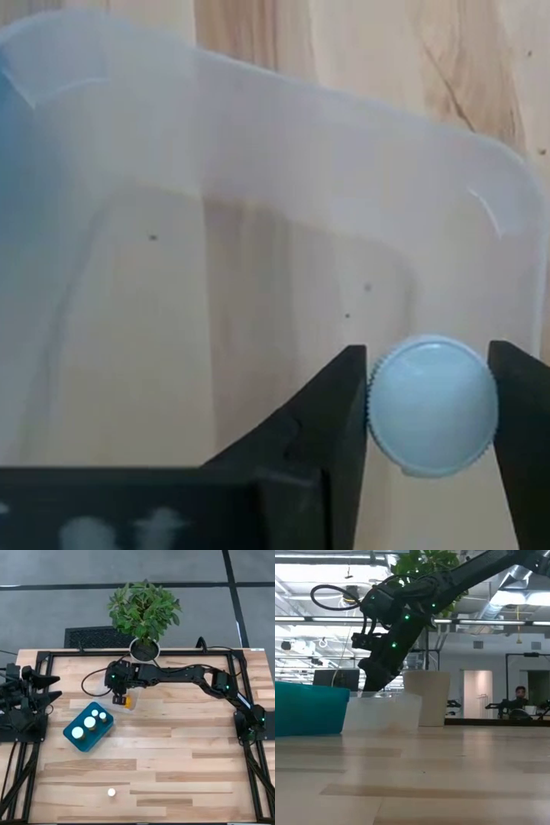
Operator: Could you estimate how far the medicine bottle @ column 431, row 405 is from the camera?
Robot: 3.3 inches
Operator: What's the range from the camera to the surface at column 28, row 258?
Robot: 6.6 inches
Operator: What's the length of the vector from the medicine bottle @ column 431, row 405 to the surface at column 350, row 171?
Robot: 4.7 inches
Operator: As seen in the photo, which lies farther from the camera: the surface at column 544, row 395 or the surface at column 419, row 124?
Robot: The surface at column 419, row 124
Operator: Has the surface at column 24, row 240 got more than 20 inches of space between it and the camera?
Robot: Nope
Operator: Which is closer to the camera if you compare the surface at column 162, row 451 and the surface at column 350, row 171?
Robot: The surface at column 162, row 451
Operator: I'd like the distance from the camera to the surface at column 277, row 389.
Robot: 6.5 inches
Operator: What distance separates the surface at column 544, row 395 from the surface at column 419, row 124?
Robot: 5.9 inches
